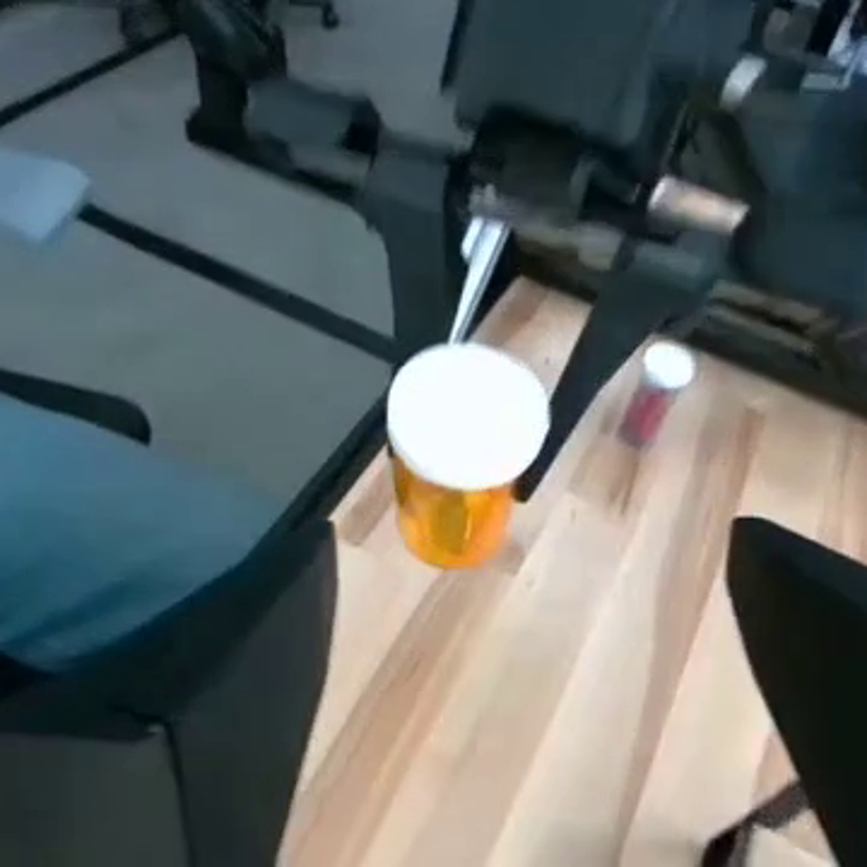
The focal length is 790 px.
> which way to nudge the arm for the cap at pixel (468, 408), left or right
left
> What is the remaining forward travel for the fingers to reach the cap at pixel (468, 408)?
approximately 10.5 cm
